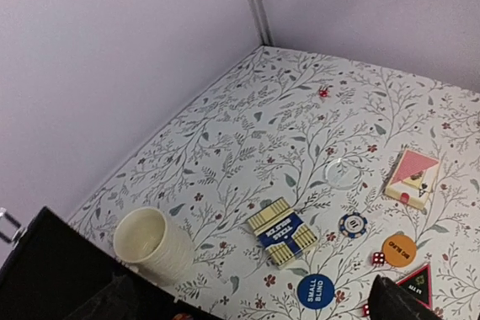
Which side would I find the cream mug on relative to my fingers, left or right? left
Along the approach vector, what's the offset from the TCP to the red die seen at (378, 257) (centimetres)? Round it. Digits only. 18
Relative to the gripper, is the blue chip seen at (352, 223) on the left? no
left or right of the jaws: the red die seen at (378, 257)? right
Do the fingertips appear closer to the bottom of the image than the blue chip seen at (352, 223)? yes
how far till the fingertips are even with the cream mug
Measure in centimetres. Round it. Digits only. 19
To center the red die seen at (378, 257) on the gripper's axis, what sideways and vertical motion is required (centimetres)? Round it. 17 right and 18 down
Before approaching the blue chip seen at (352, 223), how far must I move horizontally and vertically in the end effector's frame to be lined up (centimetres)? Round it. 14 right and 17 down
